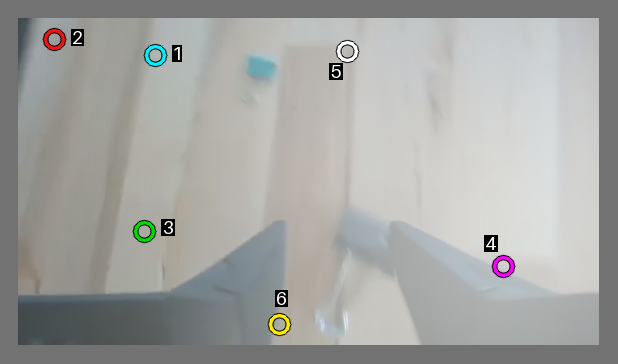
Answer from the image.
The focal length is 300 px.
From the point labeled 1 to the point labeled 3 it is 10.0 cm.
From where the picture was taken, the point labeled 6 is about 13.2 cm away.
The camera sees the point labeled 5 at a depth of 14.7 cm.
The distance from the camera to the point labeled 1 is 17.0 cm.
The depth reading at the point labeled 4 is 11.9 cm.
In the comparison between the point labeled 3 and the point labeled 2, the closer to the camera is the point labeled 3.
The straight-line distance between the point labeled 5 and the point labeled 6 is 13.4 cm.
